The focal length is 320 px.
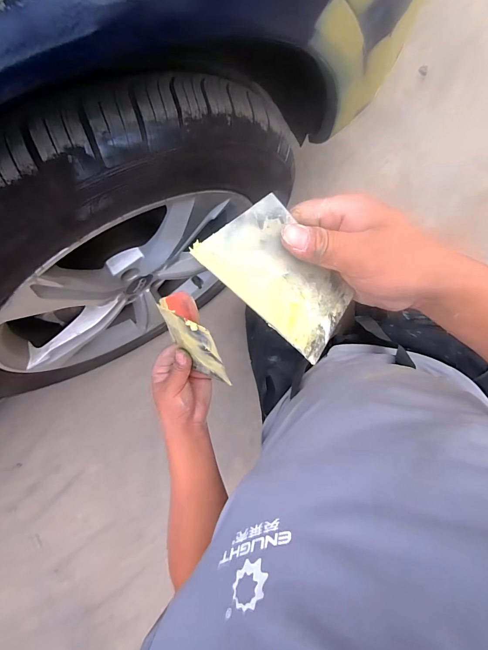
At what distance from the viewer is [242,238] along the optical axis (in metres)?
0.221

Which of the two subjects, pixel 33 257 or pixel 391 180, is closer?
pixel 33 257

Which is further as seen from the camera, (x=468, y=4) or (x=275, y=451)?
(x=468, y=4)

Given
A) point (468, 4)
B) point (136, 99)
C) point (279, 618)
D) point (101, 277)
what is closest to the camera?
point (279, 618)

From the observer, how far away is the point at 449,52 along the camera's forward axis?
904 millimetres

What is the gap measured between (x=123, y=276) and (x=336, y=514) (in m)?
0.485

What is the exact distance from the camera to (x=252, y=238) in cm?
22.4

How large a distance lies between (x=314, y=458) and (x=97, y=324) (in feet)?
1.597

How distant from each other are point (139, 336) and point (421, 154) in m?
0.908

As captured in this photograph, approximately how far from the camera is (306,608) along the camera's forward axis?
19.8cm

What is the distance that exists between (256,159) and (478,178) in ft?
2.492

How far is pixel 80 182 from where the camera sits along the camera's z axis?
0.965 feet

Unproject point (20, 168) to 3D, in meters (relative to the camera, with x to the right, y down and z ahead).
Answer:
(-0.184, -0.130, 0.268)

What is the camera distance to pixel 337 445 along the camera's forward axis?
301 mm

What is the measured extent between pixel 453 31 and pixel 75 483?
177.6cm

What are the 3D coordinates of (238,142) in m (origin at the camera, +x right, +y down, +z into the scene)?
(-0.007, -0.219, 0.389)

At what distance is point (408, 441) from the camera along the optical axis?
275 millimetres

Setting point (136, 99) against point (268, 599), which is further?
point (136, 99)

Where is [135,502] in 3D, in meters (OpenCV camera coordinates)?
(-0.351, 0.576, 1.055)

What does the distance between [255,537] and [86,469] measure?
1.010 metres

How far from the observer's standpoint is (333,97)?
1.526ft

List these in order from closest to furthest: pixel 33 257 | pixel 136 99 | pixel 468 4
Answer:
1. pixel 136 99
2. pixel 33 257
3. pixel 468 4

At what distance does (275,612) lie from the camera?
0.206 meters
